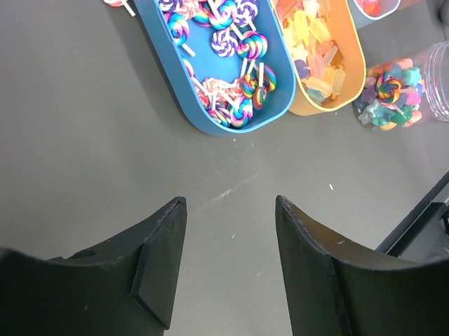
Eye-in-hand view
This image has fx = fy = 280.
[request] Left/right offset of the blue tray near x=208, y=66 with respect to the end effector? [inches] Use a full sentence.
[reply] To line the gripper up with the blue tray near x=208, y=66, it needs to move 0.8 inches left.
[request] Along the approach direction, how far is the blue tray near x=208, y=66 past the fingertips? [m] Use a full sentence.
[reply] Ignoring sideways offset, the blue tray near x=208, y=66 is ahead of the fingertips along the gripper's axis by 0.147 meters.
